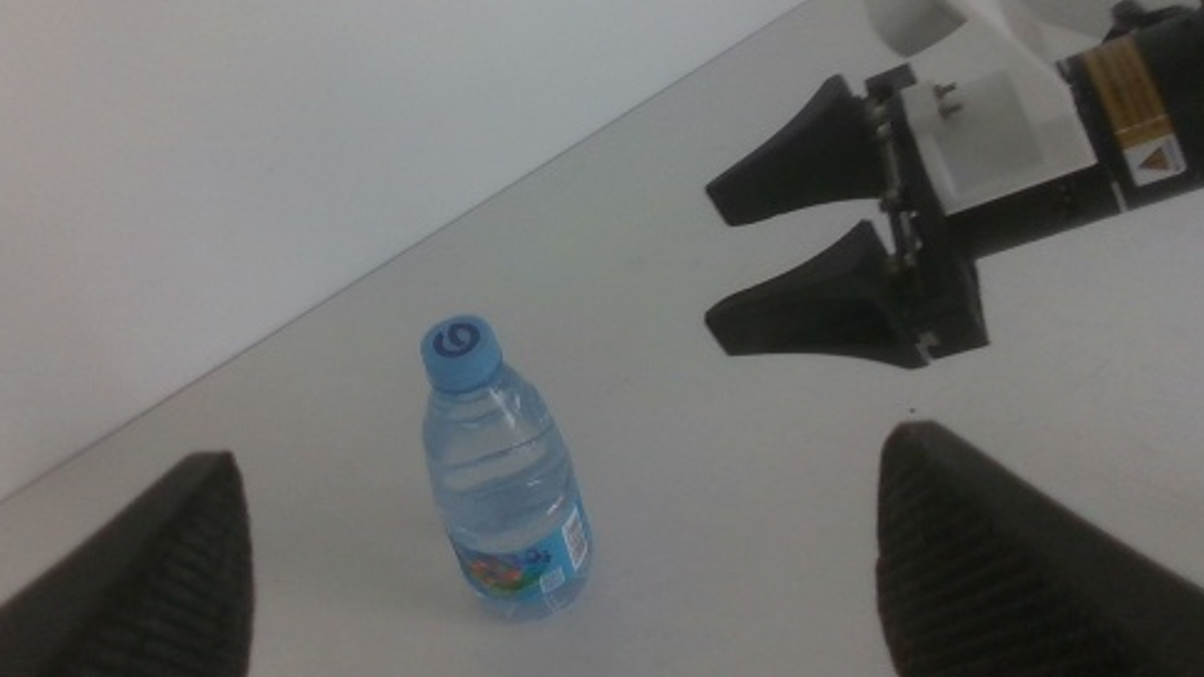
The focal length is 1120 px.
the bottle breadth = 0.060 m
